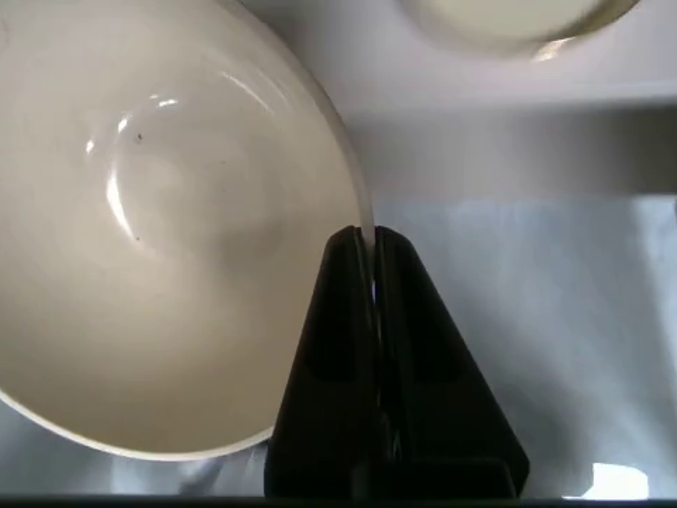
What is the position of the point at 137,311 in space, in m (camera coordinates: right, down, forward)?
(-0.077, 0.022, 0.177)

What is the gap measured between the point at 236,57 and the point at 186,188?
54 millimetres

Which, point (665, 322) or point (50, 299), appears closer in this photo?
point (50, 299)

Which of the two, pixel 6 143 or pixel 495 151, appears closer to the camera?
pixel 6 143

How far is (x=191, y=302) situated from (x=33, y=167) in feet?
0.237

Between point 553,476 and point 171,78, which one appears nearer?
point 171,78

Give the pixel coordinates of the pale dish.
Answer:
[504, 17]

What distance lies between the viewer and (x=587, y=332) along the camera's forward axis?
614mm

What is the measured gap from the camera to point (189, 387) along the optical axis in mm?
168

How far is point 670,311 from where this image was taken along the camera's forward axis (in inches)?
22.98

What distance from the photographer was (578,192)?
52.6 cm

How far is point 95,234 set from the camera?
0.173m

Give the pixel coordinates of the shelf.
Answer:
(521, 78)

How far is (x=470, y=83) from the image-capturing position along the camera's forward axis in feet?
0.961

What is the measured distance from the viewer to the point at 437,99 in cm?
29.9

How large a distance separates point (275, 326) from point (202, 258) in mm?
39

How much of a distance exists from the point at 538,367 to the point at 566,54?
471mm

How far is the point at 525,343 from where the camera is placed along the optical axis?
63.9 cm

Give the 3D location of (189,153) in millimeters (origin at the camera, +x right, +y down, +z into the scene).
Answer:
(-53, -36, 165)
